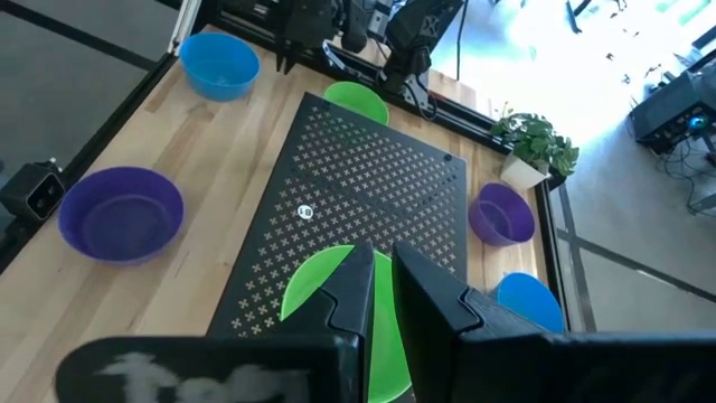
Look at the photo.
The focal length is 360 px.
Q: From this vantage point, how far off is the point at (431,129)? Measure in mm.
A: ~744 millimeters
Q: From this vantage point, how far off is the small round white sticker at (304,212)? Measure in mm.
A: ~355 millimeters
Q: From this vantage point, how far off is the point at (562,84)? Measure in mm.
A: ~3183 millimeters
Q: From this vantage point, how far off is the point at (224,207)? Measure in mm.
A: ~490 millimeters
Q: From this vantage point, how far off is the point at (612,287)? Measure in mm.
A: ~2030 millimeters
